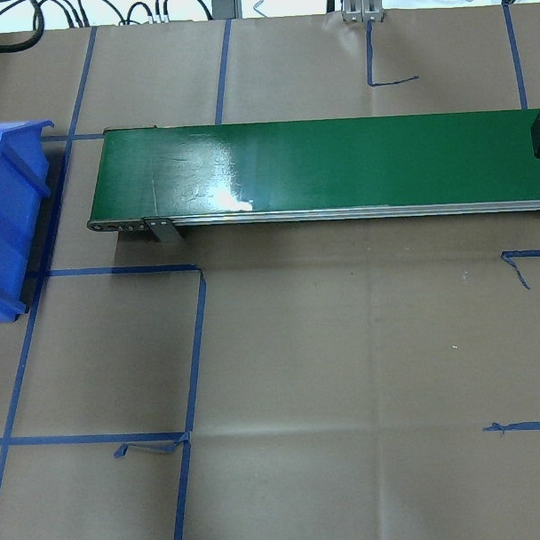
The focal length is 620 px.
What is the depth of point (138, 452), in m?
0.794
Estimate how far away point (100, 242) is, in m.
0.917
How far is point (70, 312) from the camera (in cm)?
87.6
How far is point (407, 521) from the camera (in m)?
0.739
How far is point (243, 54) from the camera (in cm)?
105.3
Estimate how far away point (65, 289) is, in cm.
89.4
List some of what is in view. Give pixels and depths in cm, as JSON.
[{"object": "black power adapter", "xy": [226, 4], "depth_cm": 120.0}]
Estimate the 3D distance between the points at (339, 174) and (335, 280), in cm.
14.8
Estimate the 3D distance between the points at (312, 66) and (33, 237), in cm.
51.3
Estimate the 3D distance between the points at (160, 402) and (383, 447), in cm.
30.0
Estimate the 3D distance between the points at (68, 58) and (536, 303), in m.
0.891
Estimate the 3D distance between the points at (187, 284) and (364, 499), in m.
0.383
